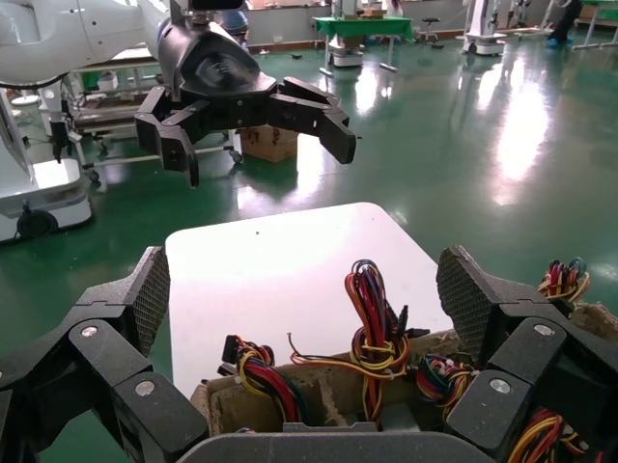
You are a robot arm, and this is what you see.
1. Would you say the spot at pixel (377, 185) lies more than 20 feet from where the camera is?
No
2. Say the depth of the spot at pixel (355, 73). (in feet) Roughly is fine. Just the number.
16
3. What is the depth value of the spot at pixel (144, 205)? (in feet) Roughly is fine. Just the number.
8
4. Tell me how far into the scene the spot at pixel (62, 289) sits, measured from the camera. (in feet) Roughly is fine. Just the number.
6
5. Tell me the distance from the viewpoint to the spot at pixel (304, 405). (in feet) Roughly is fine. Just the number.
1
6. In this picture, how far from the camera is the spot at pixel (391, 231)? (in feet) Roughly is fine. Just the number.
3
